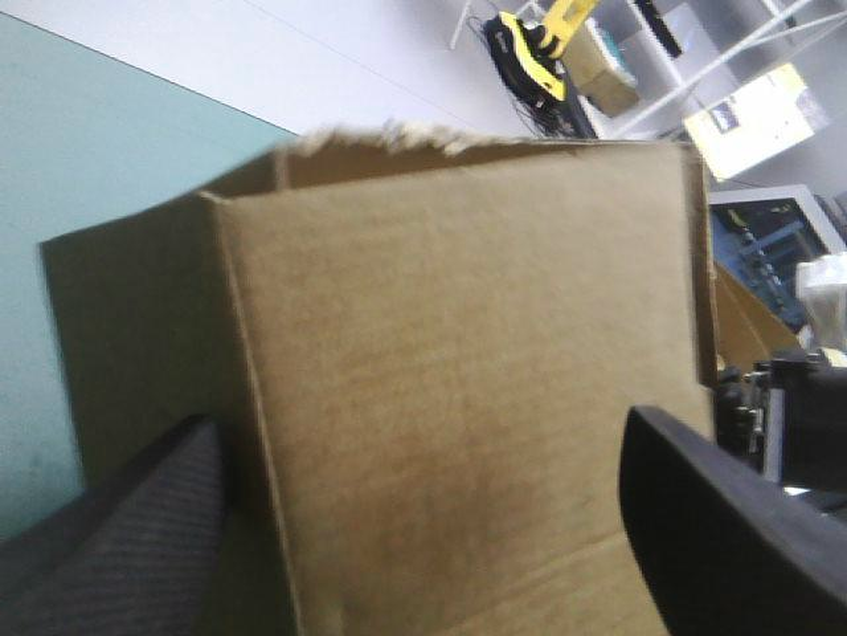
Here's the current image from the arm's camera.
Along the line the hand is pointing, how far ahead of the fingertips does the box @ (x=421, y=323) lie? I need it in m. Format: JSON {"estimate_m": 0.017}
